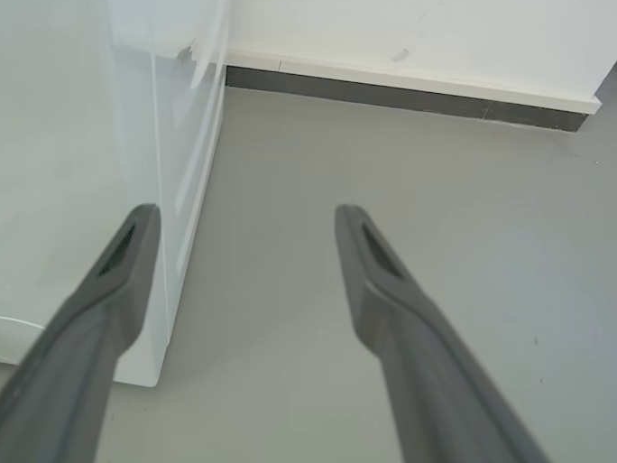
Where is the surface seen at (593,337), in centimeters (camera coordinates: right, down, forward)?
(34.8, 13.0, 60.8)

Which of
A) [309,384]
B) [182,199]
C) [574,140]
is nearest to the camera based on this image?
[182,199]

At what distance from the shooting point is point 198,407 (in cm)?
45.7

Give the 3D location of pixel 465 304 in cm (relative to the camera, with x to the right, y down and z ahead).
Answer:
(19.5, 9.1, 60.8)

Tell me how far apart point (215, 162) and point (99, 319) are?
0.66 m

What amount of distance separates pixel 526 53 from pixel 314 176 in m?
0.43

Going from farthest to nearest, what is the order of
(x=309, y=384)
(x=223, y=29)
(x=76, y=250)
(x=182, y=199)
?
(x=223, y=29) → (x=309, y=384) → (x=182, y=199) → (x=76, y=250)

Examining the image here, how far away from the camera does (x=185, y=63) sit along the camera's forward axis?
33.1 centimetres

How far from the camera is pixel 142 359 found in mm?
389

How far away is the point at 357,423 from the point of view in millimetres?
482

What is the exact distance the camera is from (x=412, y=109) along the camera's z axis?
885 millimetres

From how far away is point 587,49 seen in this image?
2.616ft

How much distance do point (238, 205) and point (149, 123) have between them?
16.39 inches

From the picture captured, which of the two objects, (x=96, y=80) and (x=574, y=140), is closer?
(x=96, y=80)

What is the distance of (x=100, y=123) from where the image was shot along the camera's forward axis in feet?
0.62

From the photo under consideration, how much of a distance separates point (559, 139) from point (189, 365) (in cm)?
80.0

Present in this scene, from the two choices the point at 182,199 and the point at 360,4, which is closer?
the point at 182,199

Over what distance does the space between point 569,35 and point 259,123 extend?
541 mm

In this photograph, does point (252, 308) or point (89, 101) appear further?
point (252, 308)

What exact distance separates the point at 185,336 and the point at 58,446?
18.50 inches

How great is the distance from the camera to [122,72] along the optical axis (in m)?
0.18

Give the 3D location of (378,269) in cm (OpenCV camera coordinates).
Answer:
(1.3, 0.7, 9.2)

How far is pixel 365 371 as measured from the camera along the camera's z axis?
0.52 meters
